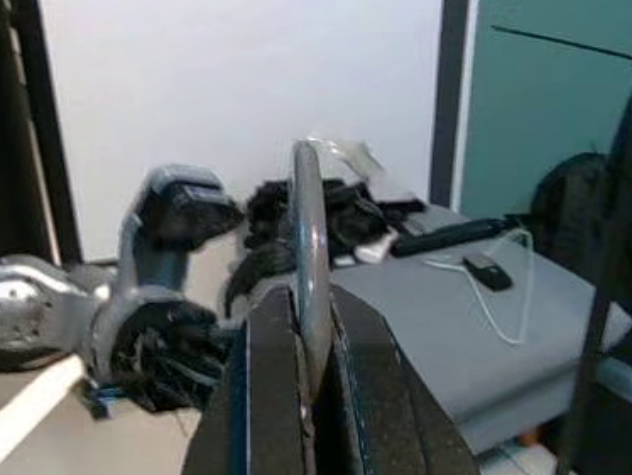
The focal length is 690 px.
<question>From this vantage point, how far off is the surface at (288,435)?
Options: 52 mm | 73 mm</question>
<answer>73 mm</answer>
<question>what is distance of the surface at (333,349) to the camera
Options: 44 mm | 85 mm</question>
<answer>85 mm</answer>
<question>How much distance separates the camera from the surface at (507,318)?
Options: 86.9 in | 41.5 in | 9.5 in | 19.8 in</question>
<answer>41.5 in</answer>
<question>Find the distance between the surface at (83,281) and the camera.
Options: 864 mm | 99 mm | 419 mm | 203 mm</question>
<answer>419 mm</answer>
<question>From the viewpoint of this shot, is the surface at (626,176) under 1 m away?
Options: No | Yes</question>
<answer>Yes</answer>
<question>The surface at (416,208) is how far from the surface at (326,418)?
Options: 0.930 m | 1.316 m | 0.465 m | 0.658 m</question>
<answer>1.316 m</answer>
